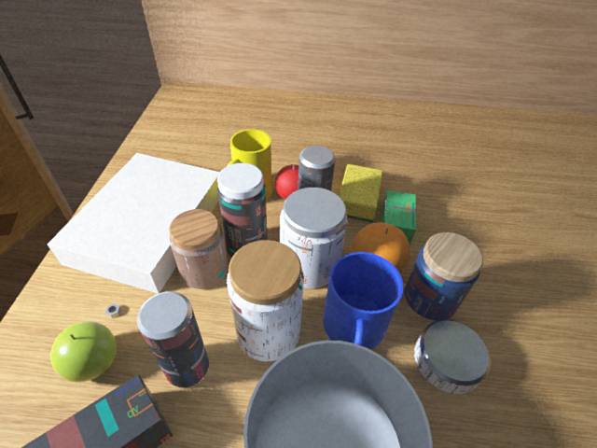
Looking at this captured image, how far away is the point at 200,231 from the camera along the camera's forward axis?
1.624 feet

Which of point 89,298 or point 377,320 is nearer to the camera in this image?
point 377,320

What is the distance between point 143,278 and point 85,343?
116 millimetres

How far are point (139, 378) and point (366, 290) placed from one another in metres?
0.30

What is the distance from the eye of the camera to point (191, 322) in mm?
386

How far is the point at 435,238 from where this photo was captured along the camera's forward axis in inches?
19.45

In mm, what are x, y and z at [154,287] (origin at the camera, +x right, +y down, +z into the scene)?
(-200, 88, 536)

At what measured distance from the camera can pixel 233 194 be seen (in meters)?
0.48

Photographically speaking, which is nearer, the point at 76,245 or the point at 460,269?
the point at 460,269

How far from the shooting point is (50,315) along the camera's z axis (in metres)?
0.52

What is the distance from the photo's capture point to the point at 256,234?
0.55m

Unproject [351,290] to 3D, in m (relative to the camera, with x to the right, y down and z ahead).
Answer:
(0.075, 0.094, 0.545)

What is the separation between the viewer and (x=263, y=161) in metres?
0.62

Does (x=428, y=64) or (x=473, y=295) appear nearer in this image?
(x=473, y=295)

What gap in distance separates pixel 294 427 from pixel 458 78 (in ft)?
2.68

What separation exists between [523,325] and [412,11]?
64.1 cm

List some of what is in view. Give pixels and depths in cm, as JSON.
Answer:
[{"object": "can", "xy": [451, 357], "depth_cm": 46.3}, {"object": "box", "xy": [400, 212], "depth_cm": 62.3}, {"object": "mug", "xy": [364, 292], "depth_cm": 54.4}, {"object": "jar", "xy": [443, 275], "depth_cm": 46.5}]

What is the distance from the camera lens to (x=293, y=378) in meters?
0.45
